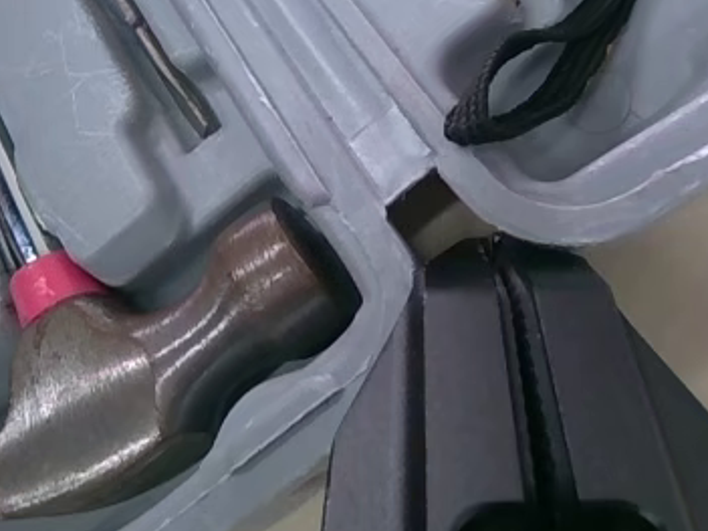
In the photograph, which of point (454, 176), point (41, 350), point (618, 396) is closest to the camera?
point (618, 396)

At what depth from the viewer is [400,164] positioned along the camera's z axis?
98 millimetres

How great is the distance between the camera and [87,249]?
4.57 inches

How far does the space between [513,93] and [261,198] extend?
3.8cm

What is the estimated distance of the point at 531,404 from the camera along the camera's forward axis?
0.070 metres

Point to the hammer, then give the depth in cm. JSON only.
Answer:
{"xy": [111, 394], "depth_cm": 10.9}

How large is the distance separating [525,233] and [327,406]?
0.030 meters

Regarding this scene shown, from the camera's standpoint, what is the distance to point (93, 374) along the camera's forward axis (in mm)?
111

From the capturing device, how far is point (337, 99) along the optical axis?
10.3 centimetres

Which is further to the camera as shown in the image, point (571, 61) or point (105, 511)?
point (105, 511)

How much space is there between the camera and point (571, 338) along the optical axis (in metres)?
0.073

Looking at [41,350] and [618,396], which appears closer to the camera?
[618,396]

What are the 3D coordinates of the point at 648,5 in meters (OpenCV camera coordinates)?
(0.038, -0.034, 0.097)

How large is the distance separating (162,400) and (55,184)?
0.127 ft

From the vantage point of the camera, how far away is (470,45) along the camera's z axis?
0.099 meters

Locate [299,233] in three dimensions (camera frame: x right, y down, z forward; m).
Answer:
(-0.007, -0.004, 0.103)

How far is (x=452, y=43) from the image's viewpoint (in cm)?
9.9

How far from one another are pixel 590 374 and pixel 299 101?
2.20 inches
